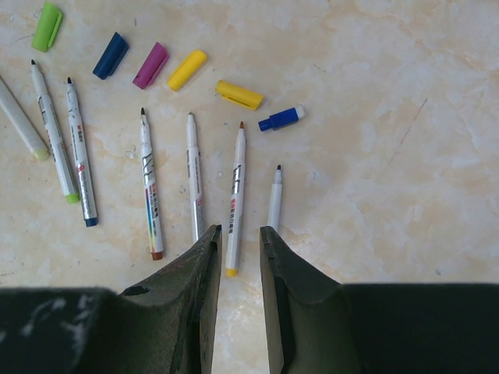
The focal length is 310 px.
Question: What's the sideways correction so the jaws line up with the marker at (45, 105)? Use a full sentence.
Answer: Seen from the wrist camera, the marker at (45, 105) is offset from the fingertips by 0.178 m left.

Question: Give the along-axis distance from the fingertip plane to the green cap at (51, 17). Use a full sentence.
Answer: The along-axis distance from the fingertips to the green cap at (51, 17) works out to 0.209 m.

Question: Which way to the green cap at (51, 17) from the tool tip, left or right? Use a full sentence.
Answer: To center on the green cap at (51, 17), the arm must translate left.

Question: Is the TCP nearer the yellow cap at (248, 99) or the pen at (238, 175)? Use a full sentence.
Answer: For the yellow cap at (248, 99) versus the pen at (238, 175), the item nearer the tool tip is the pen.

